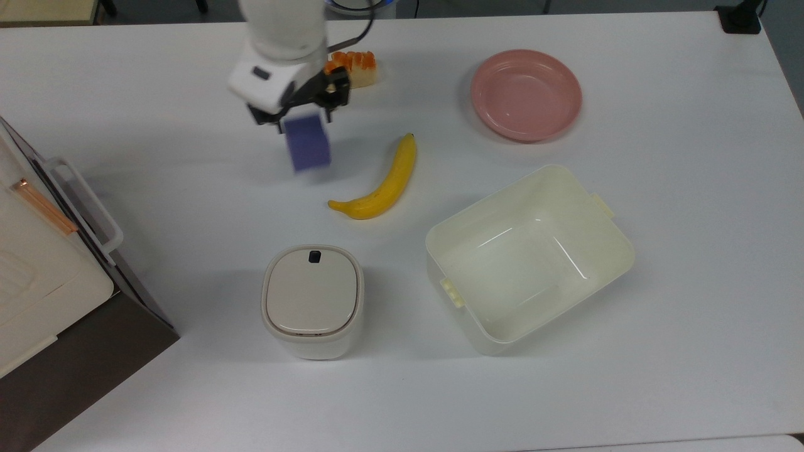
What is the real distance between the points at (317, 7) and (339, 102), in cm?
23.4
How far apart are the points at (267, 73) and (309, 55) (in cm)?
5.1
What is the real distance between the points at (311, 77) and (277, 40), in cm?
8.1
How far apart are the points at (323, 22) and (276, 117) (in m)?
0.20
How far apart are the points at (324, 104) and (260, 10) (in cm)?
24.3
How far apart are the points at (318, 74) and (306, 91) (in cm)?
2.7
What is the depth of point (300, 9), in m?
0.55
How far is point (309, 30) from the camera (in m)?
0.58
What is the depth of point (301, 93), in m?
0.70
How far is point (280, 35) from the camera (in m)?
0.57
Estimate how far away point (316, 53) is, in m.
0.63
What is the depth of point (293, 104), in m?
0.75
